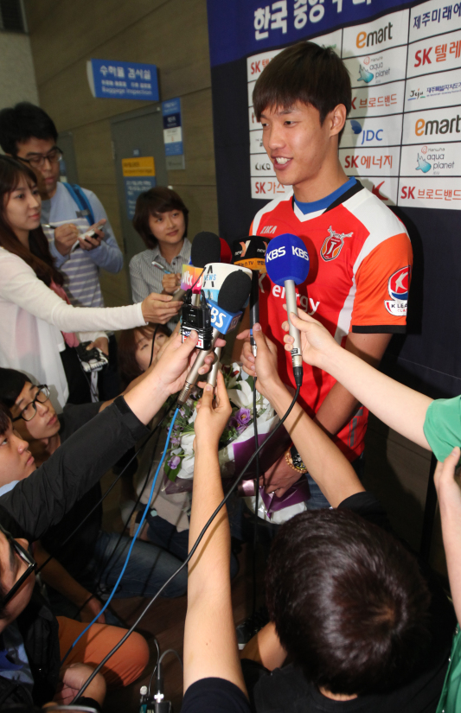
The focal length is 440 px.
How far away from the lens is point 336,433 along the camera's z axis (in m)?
1.28

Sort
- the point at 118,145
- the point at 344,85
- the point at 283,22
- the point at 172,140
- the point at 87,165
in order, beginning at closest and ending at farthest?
the point at 344,85 → the point at 283,22 → the point at 172,140 → the point at 118,145 → the point at 87,165

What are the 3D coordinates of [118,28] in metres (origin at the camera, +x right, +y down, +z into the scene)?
(-0.84, -2.49, 3.30)

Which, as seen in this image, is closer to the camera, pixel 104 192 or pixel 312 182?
pixel 312 182

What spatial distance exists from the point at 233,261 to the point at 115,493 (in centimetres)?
189

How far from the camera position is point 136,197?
3700 mm

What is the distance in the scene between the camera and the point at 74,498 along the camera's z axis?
1111mm

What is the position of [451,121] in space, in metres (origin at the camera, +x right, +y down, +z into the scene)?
(0.69, -0.73, 1.33)

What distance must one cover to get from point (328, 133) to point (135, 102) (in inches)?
104

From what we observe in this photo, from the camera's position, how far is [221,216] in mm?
2526

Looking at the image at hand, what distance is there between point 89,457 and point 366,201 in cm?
100

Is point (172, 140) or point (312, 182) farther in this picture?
point (172, 140)

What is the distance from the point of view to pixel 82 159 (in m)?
4.63

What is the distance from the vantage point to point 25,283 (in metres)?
1.67

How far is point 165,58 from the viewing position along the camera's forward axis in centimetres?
279

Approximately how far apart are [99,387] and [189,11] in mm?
2182

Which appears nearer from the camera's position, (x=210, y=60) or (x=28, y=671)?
(x=28, y=671)

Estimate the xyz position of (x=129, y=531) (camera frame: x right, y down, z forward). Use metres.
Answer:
(-0.46, 0.80, 2.08)

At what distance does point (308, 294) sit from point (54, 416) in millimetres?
1007

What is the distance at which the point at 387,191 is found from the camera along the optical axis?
1600 millimetres

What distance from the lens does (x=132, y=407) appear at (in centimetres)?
110

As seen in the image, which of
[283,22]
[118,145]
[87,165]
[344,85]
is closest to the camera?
[344,85]

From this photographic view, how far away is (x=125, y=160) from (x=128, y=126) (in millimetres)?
264
